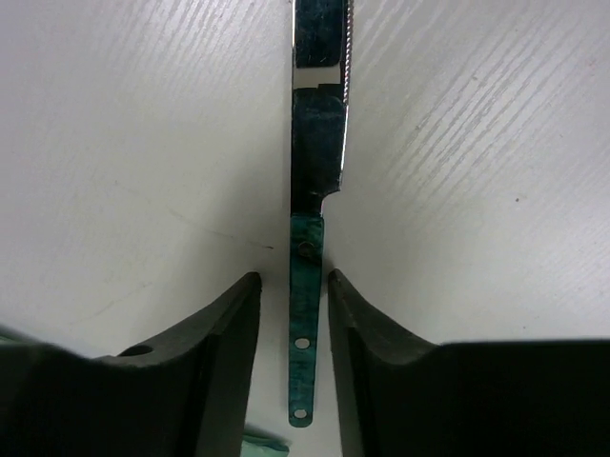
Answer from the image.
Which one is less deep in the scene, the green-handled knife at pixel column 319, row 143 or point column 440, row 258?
the green-handled knife at pixel column 319, row 143
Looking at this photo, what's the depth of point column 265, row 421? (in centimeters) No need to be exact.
The depth is 19 cm.
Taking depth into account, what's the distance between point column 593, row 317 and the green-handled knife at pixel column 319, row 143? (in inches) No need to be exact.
Looks like 6 in.
